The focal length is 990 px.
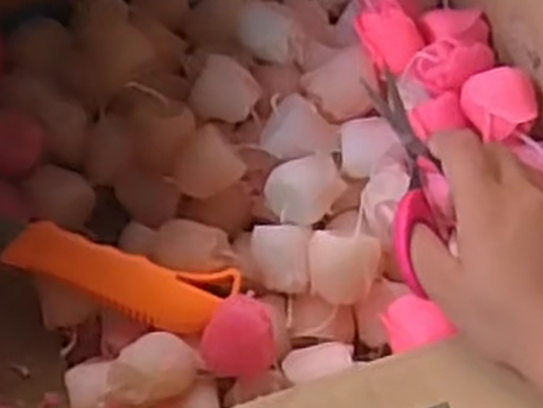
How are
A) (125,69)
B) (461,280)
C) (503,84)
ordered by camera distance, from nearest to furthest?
(461,280) → (503,84) → (125,69)

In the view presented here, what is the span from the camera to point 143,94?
586 mm

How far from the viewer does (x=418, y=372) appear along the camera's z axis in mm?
469

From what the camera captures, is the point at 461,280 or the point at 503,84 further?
the point at 503,84

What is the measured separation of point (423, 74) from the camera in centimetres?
56.2

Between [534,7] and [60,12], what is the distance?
1.004 ft

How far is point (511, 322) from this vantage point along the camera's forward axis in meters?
0.442

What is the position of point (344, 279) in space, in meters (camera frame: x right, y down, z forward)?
(0.040, 0.041, 0.541)

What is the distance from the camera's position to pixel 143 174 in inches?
23.46

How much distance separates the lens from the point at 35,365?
57.7 centimetres

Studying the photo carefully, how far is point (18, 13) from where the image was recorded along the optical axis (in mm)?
639

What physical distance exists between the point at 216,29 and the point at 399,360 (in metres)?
0.260

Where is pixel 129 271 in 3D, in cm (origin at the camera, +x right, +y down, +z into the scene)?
(-7.8, 3.8, 54.8)

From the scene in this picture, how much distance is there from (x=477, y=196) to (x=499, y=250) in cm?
2.8

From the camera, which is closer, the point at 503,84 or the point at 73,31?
the point at 503,84

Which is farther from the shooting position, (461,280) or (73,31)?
(73,31)

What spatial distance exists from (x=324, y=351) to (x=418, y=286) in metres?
0.094

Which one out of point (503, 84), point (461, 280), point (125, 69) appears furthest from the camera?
point (125, 69)

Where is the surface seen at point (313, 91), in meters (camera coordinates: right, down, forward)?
(0.025, -0.066, 0.592)

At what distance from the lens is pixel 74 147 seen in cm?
60.9

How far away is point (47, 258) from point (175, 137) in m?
0.100

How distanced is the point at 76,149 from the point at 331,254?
0.581 feet

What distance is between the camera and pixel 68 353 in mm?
574
